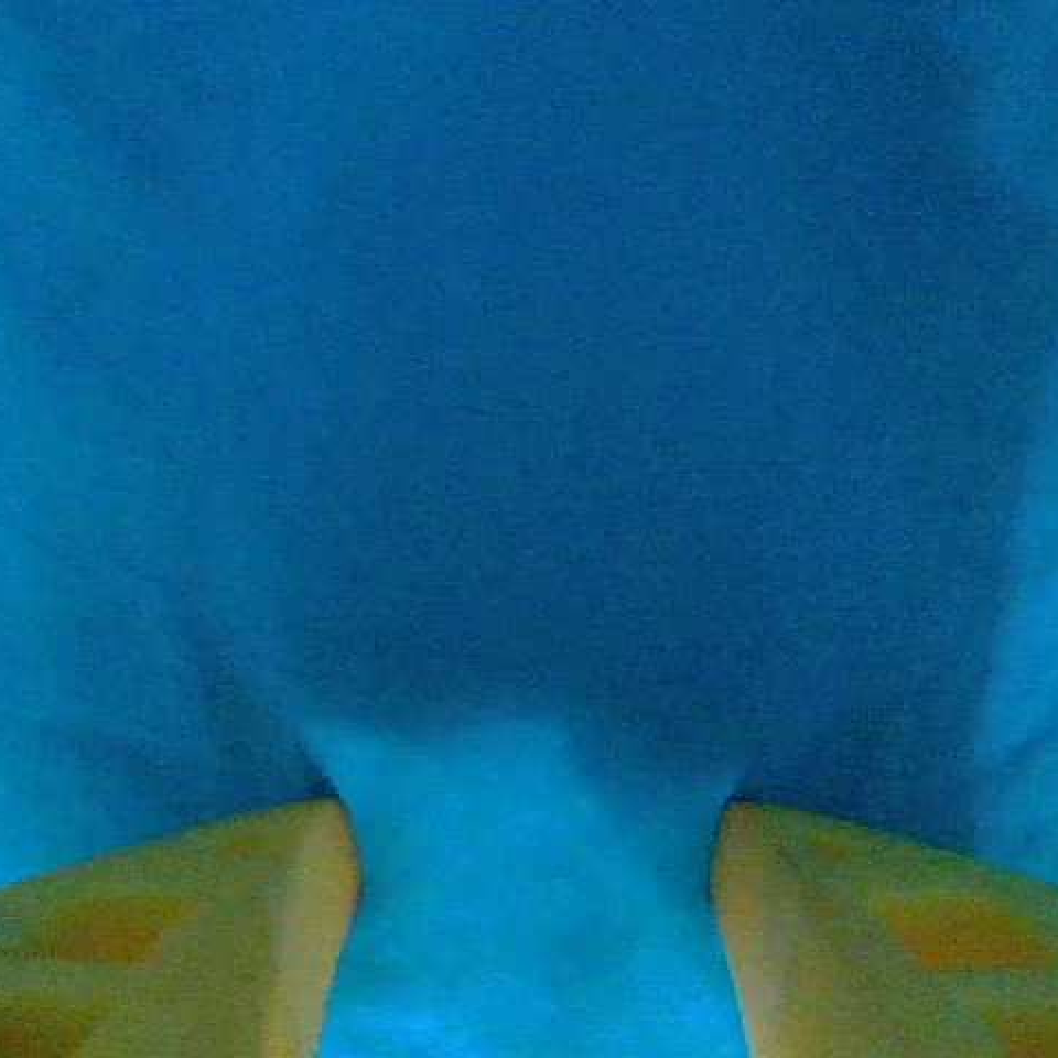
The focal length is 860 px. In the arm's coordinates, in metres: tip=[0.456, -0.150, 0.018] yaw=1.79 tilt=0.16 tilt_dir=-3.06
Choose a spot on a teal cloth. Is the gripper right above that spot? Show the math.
Teal cloth: pixel (527, 882)
Going straight down, the gripper lands at: (527, 843)
Gap right in the picture ≈ -0.001 m
Gap up in the picture ≈ -0.003 m
Picture right, in the arm's axes = (cos(yaw), sin(yaw)) = (cos(1.79), sin(1.79)) = (-0.217, 0.976)
Picture up, in the arm's axes = (-sin(yaw), cos(yaw)) = (-0.976, -0.217)
Move = gap right × picture right + gap up × picture up = -0.001 × (-0.217, 0.976) + (-0.003) × (-0.976, -0.217) = (0.003, 0.000) m
Goal = tip + move = (0.456, -0.150) + (0.003, 0.000) = (0.459, -0.150) m
Length of the move = √(0.003² + 0.000²) = 0.003 m
Lined up (within 0.02 m)? 0.003 < 0.02, so yes
